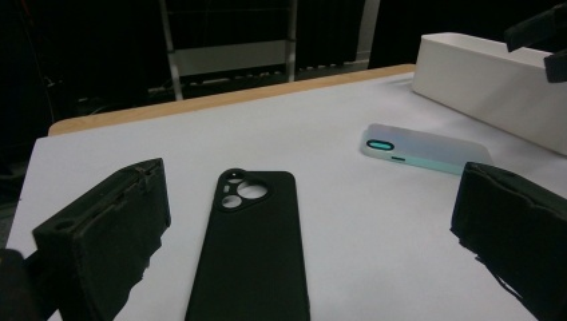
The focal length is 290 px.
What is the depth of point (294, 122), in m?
0.417
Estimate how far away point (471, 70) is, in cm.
42.5
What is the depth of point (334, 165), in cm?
33.2
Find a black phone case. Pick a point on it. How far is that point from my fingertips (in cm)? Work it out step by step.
Where the fingertips would meet: pixel (308, 180), depth ≈ 11.4 cm
Black phone case: pixel (250, 284), depth ≈ 19.6 cm
Ahead = object depth - fingertip depth = 19.6 - 11.4 = 8.2 cm
Right of the fingertips ≈ -3.2 cm
Down from the fingertips ≈ 7.6 cm
Straight-line distance = √(ahead² + right² + down²) = √(8.2² + (-3.2)² + 7.6²) = 11.6 cm
